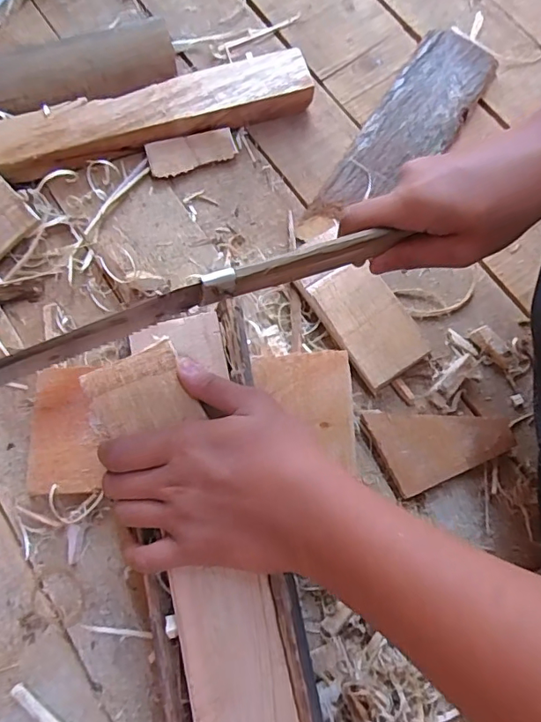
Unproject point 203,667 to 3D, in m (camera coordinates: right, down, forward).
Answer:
(-0.038, 0.174, 0.289)

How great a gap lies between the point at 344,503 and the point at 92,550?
215 millimetres

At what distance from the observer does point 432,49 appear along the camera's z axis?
0.479 meters

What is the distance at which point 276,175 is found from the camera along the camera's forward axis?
0.463 m

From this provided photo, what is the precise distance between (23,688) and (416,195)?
40.0 cm

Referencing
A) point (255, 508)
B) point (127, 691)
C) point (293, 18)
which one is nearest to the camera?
point (255, 508)

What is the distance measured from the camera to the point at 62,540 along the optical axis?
373 millimetres

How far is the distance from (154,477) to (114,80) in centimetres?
38.5

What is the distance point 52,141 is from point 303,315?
0.866 ft

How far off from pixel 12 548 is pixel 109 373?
0.533ft

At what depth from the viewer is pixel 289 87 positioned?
454 millimetres

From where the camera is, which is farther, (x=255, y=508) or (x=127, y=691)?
(x=127, y=691)

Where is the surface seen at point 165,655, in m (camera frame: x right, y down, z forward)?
(-0.063, 0.176, 0.305)

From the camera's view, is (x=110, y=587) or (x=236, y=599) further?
(x=110, y=587)

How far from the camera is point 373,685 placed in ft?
1.108

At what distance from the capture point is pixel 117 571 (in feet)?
1.206

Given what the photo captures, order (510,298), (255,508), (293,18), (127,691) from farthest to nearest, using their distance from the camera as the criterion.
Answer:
(293,18) > (510,298) > (127,691) > (255,508)

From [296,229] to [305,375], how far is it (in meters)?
0.139

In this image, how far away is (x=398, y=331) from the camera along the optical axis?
0.407 metres

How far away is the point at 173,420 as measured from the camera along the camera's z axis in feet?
1.030

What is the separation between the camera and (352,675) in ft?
1.114

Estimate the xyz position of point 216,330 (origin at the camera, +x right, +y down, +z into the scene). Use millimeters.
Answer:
(-36, -20, 333)

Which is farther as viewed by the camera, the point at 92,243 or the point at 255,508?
the point at 92,243
